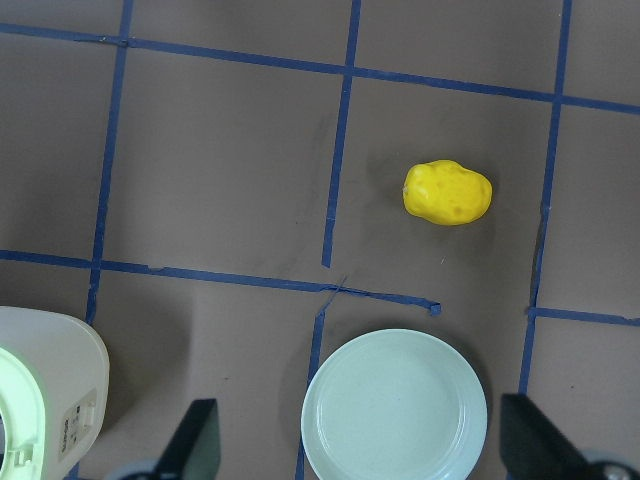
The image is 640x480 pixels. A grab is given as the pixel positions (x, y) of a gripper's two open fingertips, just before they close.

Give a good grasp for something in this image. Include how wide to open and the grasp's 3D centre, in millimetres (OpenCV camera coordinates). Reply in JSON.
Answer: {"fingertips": [[427, 231], [459, 156]], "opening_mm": 86, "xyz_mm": [124, -45, 486]}

